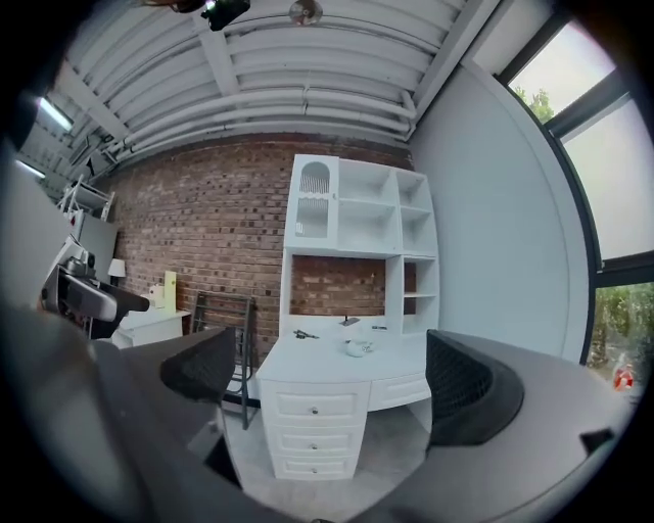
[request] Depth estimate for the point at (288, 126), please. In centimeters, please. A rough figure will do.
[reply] roughly 126 cm
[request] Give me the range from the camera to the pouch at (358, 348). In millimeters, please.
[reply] roughly 602 mm
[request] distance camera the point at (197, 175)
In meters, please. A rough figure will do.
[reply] roughly 1.16 m
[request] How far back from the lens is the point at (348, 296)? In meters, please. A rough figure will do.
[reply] roughly 1.14 m
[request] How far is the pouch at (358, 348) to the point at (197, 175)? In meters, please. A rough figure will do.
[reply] roughly 1.96 m
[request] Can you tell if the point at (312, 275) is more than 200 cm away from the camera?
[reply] no
